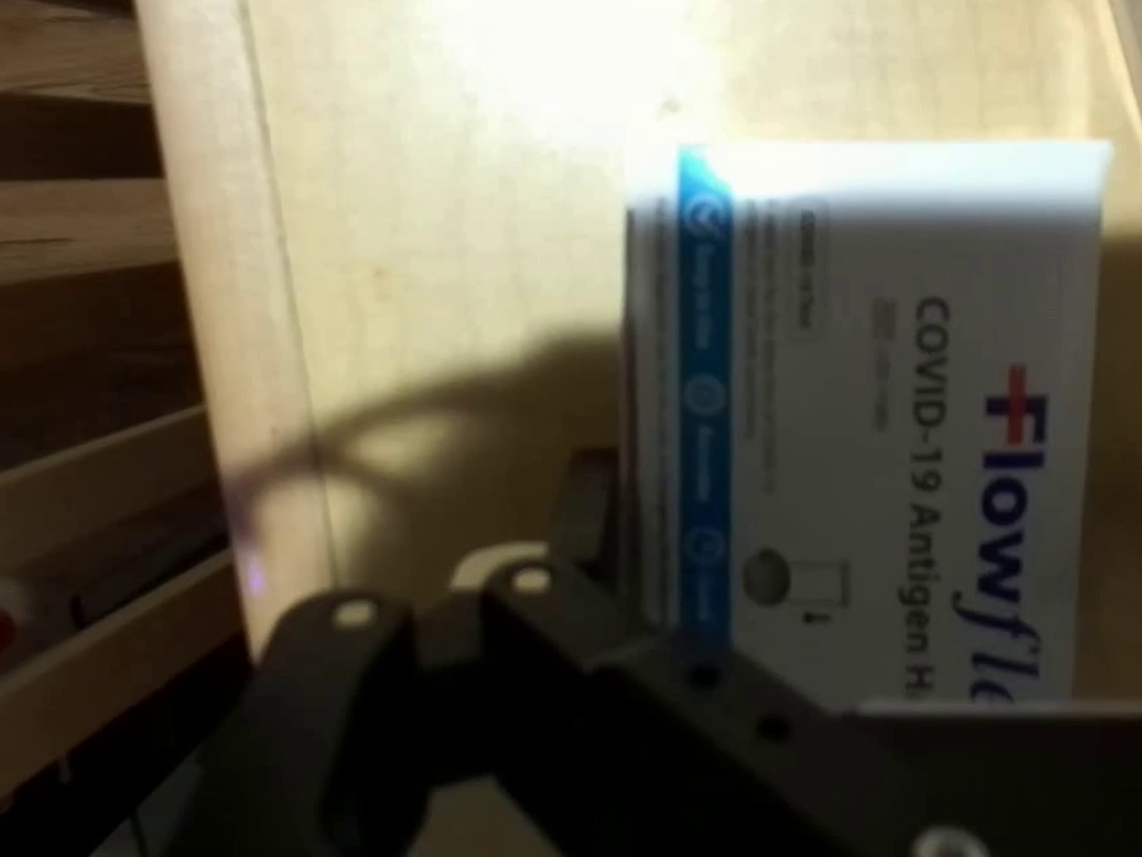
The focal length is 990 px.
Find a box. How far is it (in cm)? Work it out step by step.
Location: (861, 275)
Opposite edges: (626, 425), (1086, 425)
Size in the image = 1086 - 626 = 460 px
True size ≈ 7.5 cm
Depth = focal length * true size / size in the image = 990 * 7.5 / 460 = 16.1 cm
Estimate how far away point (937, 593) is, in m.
0.165
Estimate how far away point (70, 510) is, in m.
0.254
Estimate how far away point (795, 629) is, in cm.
16.7
